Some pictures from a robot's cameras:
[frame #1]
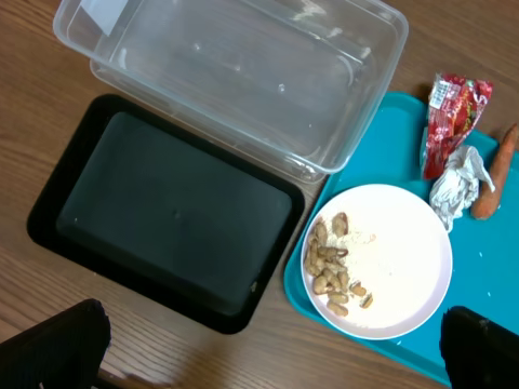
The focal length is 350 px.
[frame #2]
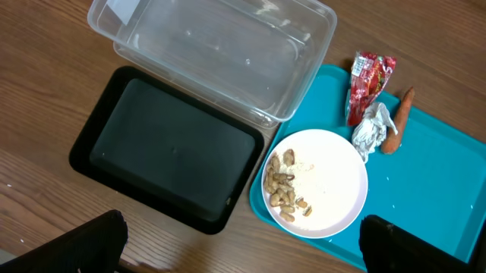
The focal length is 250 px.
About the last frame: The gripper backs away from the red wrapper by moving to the left.
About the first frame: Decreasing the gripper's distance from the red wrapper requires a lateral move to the right.
